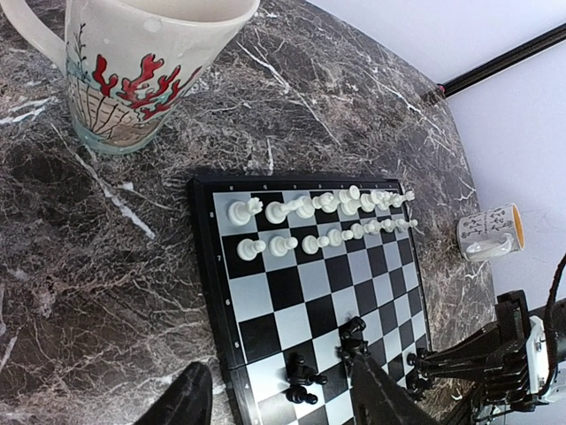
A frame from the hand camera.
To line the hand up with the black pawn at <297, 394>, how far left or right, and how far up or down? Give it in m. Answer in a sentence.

Pointing the fingers straight at the black pawn at <297, 394> calls for a shift of 0.014 m to the right and 0.127 m down.

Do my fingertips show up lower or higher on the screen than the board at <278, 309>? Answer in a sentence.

The fingertips are lower in the picture.

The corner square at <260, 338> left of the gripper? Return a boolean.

True

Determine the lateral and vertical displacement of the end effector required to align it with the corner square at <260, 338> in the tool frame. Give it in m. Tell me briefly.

It's 0.014 m to the left and 0.084 m down.

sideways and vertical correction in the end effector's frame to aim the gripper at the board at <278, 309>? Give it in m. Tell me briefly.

It's 0.001 m to the left and 0.073 m down.

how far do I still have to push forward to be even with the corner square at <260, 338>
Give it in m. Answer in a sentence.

In the pointing direction, the distance still to close between the jaws and the corner square at <260, 338> is 0.094 m.

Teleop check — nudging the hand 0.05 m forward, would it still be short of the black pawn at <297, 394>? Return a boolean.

True

